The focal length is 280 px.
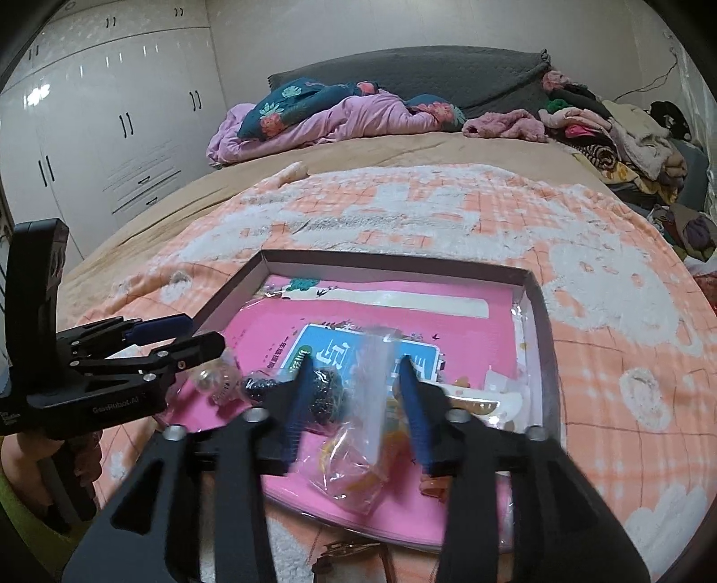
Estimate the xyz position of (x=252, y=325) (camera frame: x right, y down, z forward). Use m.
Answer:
(-0.108, 0.031, 0.269)

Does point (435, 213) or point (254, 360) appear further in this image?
point (435, 213)

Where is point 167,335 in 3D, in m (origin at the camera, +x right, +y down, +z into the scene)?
(-0.154, 0.033, 0.184)

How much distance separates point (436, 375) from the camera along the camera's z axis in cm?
19.5

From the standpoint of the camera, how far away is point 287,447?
6.9 centimetres

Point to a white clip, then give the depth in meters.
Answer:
(483, 403), 0.124 meters

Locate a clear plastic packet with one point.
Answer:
(372, 386)

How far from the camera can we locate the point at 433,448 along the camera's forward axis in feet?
0.224

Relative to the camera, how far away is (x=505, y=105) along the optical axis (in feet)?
4.144

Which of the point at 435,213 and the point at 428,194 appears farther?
the point at 428,194

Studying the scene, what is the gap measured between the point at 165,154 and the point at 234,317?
2446 millimetres

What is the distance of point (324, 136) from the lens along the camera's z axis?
128.0 centimetres

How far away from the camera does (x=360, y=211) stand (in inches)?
17.82

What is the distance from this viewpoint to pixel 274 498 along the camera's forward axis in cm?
10.9

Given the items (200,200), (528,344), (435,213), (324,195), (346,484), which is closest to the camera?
(346,484)

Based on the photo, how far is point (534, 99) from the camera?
114.3 centimetres

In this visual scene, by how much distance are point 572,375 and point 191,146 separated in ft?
9.411

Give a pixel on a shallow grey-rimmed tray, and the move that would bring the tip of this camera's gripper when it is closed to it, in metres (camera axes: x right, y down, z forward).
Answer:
[395, 262], offset (0.037, -0.069, 0.141)

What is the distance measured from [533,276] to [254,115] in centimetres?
153.3

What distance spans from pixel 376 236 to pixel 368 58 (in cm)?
194.0
